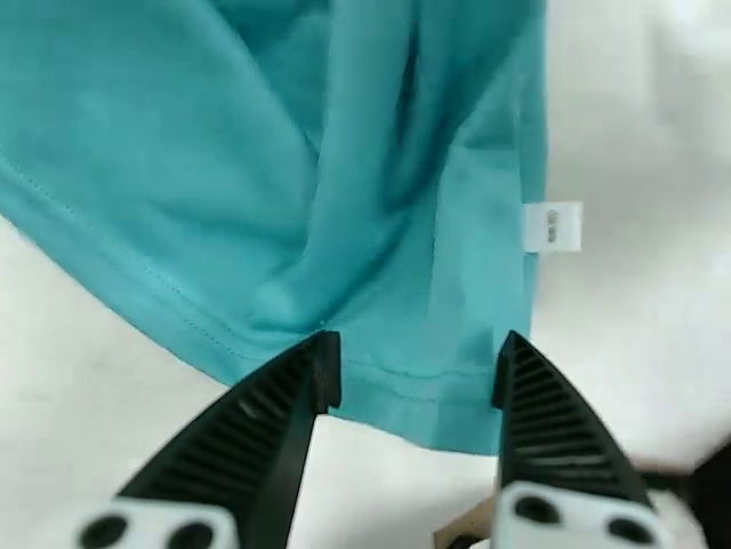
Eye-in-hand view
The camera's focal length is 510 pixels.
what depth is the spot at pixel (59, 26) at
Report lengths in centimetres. Somewhere near 17 cm.
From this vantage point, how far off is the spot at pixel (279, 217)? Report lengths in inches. That's 7 in.
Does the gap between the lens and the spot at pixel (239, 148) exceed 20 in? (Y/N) N
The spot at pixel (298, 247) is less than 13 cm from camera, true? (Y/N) N
